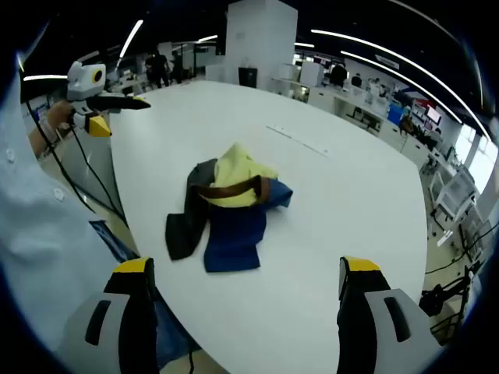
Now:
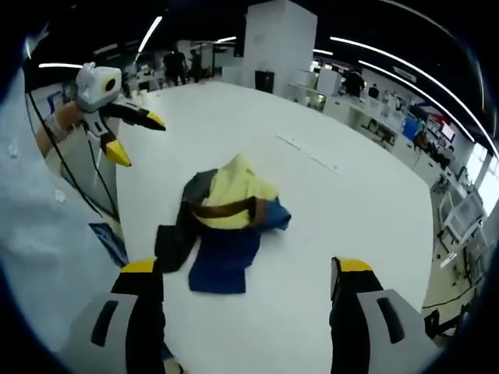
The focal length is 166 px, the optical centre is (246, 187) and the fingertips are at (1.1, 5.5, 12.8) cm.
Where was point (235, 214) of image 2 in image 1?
[242, 193]
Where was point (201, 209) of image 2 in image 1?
[210, 191]
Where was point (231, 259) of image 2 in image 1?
[242, 236]
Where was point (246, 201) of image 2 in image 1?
[251, 181]
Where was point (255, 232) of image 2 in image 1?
[262, 209]
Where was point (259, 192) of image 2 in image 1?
[261, 172]
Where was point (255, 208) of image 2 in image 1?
[260, 186]
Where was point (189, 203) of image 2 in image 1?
[198, 186]
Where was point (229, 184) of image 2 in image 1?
[232, 168]
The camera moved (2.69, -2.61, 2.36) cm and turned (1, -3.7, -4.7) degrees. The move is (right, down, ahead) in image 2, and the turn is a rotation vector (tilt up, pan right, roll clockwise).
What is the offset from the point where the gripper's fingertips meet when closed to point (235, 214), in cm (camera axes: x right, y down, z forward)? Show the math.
In image 1: (242, 193)
Lens distortion: small
Corrected for the turn = (242, 193) rotated by (-1, 3.7, 4.7) degrees = (252, 196)
Parallax in y = 196 - 214 = -18 px
Pixels from centre = 196 - 187 = 9 px
Depth = (focal length * move down - pixels from centre * move ahead) / parallax = (166 * (-2.61) - 9 * 2.36) / (-18) = (-433.26 - 21.24) / (-18) = -454.5 / (-18) = 25.2 cm
Right of the camera = (x - centre x) * depth / focal length = (235 - 246) * 25.2 / 166 = -1.7 cm
Down from the camera = (y - centre y) * depth / focal length = (214 - 187) * 25.2 / 166 = 4.1 cm
Offset = (right, down, depth) - fingertips = (-1.7, 4.1, 25.2) - (1.1, 5.5, 12.8) = (-2.8, -1.4, 12.4) cm
Between the fingers? no
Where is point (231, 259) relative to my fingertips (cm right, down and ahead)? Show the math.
In image 1: (242, 236)
Lens distortion: too large to triangulate
Depth by eye ~ 24.2 cm
Right of the camera ~ -2.4 cm
Down from the camera ~ 11.2 cm
Offset = (right, down, depth) - fingertips = (-2.4, 11.2, 24.2) - (1.1, 5.5, 12.8) = (-3.5, 5.7, 11.4) cm
Between the fingers? no
